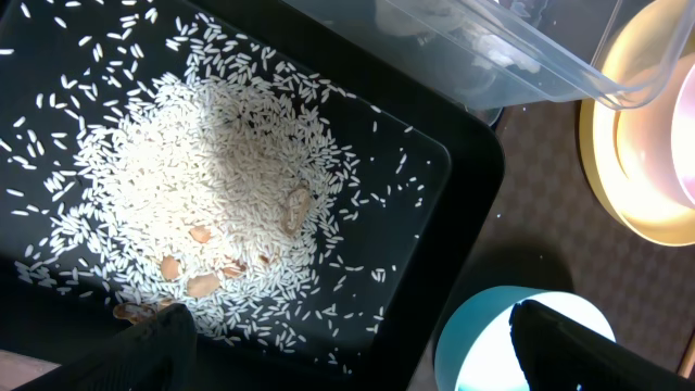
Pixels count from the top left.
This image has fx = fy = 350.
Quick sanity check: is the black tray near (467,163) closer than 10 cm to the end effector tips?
No.
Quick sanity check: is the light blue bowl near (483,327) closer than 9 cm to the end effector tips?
No.
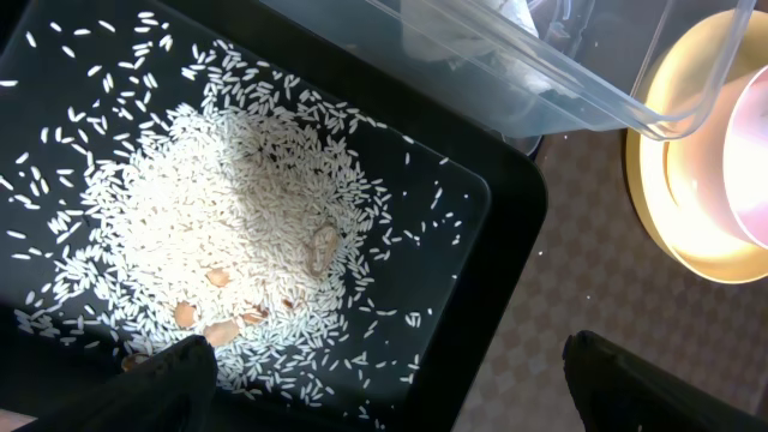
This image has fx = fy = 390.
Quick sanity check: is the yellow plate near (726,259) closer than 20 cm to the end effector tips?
No.
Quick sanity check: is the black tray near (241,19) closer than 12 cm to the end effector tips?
No.
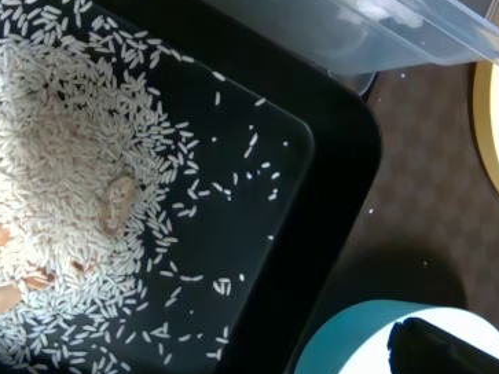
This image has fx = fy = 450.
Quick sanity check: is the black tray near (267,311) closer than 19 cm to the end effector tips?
Yes.
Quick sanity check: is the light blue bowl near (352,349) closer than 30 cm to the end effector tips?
Yes.
